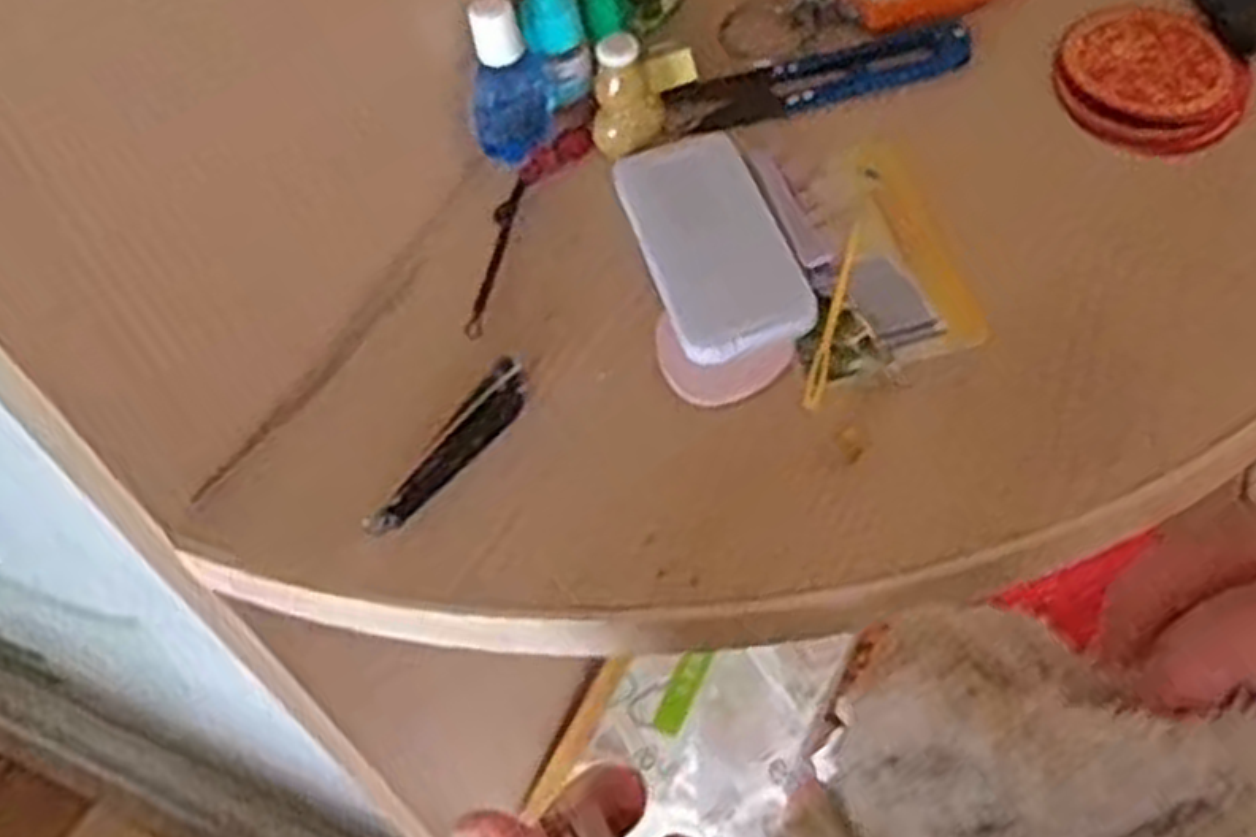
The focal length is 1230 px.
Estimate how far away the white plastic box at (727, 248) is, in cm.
37.0
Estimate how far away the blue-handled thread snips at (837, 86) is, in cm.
41.9
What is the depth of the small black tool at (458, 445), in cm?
32.4
